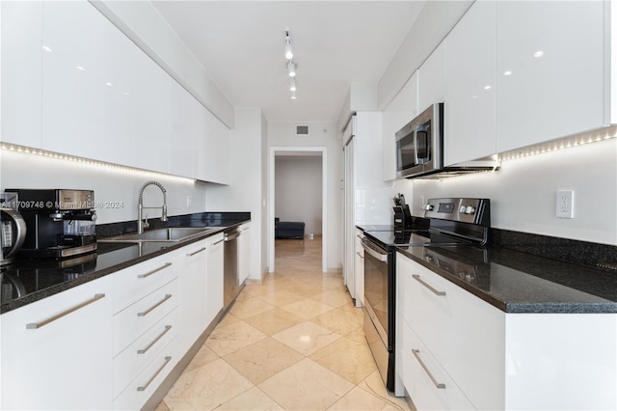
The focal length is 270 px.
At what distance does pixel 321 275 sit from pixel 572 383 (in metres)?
3.69

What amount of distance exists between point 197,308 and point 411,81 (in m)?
2.46

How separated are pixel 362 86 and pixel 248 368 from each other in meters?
2.96

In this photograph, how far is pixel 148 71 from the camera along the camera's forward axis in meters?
1.91

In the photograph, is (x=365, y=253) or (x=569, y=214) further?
(x=365, y=253)

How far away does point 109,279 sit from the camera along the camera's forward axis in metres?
1.15

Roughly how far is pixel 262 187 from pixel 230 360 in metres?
2.43

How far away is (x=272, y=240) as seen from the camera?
4461 mm

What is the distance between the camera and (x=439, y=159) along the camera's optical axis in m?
1.75

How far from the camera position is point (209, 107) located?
117 inches

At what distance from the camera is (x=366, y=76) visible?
295 centimetres

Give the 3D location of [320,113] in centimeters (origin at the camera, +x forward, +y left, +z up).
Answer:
(415, -18, 141)

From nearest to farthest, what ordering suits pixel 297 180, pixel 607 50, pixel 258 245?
pixel 607 50
pixel 258 245
pixel 297 180

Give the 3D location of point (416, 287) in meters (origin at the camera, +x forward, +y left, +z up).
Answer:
(1.37, -0.55, -0.41)

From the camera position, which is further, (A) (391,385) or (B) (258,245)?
(B) (258,245)

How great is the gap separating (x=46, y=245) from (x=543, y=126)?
2121mm

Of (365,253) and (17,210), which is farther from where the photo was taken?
(365,253)

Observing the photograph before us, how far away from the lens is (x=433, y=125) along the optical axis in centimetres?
175

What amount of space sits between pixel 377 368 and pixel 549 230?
55.1 inches

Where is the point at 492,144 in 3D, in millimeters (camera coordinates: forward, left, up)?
(1252, -846, 282)

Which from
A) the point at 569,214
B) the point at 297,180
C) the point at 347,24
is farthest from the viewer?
the point at 297,180

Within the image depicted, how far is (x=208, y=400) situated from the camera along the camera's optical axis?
1.63 metres

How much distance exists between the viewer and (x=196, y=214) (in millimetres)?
3621
